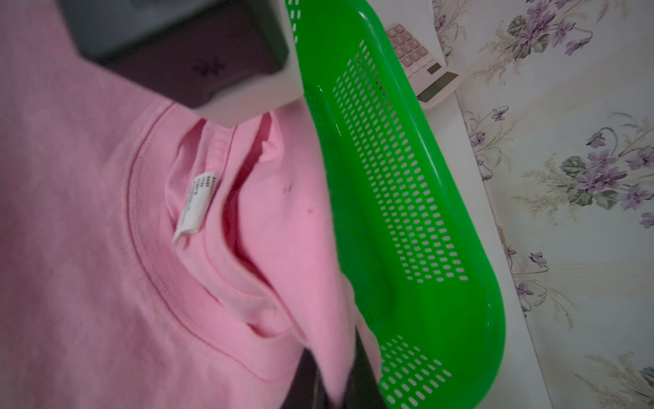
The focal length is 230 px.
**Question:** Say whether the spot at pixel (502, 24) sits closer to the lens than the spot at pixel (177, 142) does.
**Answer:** no

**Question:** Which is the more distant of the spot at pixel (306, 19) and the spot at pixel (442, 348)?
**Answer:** the spot at pixel (306, 19)

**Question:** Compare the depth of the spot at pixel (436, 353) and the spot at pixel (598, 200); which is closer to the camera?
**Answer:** the spot at pixel (436, 353)

